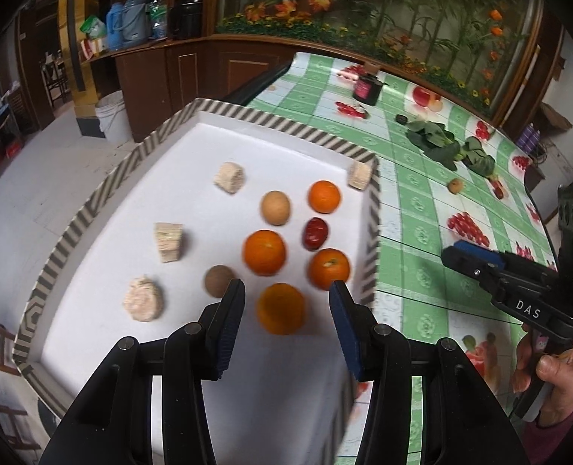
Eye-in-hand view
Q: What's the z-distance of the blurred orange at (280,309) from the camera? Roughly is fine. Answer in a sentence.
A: In camera coordinates, the blurred orange at (280,309) has a depth of 13 cm.
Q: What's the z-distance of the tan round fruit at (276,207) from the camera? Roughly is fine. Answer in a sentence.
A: In camera coordinates, the tan round fruit at (276,207) has a depth of 18 cm.
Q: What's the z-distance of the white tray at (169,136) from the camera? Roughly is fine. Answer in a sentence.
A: In camera coordinates, the white tray at (169,136) has a depth of 21 cm.
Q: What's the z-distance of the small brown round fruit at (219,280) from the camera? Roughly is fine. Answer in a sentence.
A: In camera coordinates, the small brown round fruit at (219,280) has a depth of 14 cm.
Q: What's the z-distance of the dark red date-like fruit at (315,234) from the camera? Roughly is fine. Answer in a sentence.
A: In camera coordinates, the dark red date-like fruit at (315,234) has a depth of 18 cm.
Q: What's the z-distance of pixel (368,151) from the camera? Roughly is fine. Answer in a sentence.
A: In camera coordinates, pixel (368,151) has a depth of 23 cm.
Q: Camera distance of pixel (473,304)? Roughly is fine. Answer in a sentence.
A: The estimated depth of pixel (473,304) from the camera is 18 cm.
